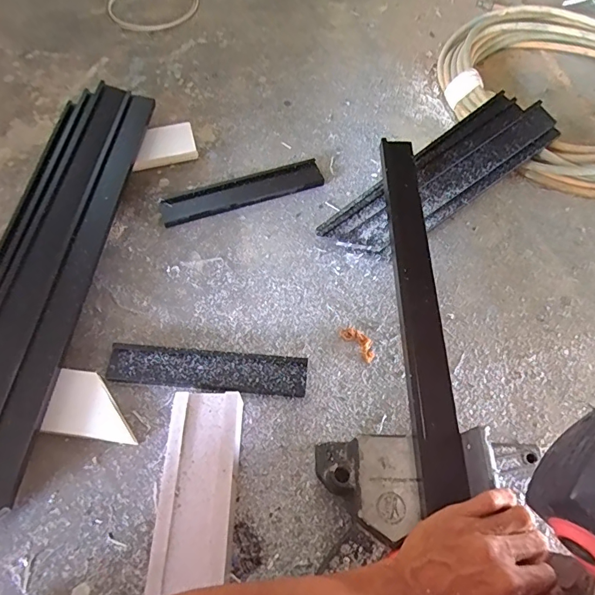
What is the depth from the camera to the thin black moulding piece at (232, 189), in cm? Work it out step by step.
Edges: (161, 214), (319, 172)
True size across the view: about 26.4 cm
Size in the image = sqrt((319 - 161)^2 + (214 - 172)^2) = 163 px
Focal length: about 440 px
Depth = focal length * true size / size in the image = 440 * 26.4 / 163 = 71.3 cm
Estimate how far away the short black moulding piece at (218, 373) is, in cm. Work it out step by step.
Edges: (108, 363), (306, 378)
True size across the view: about 25.4 cm
Size in the image = sqrt((306 - 108)^2 + (378 - 363)^2) = 199 px
Depth = focal length * true size / size in the image = 440 * 25.4 / 199 = 56.2 cm
